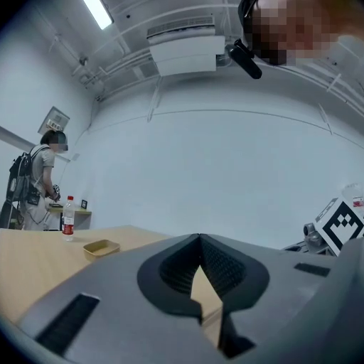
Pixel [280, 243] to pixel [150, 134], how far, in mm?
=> About 1843 mm, straight-line.
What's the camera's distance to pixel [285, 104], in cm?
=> The camera is 89.5 cm from pixel [285, 104].
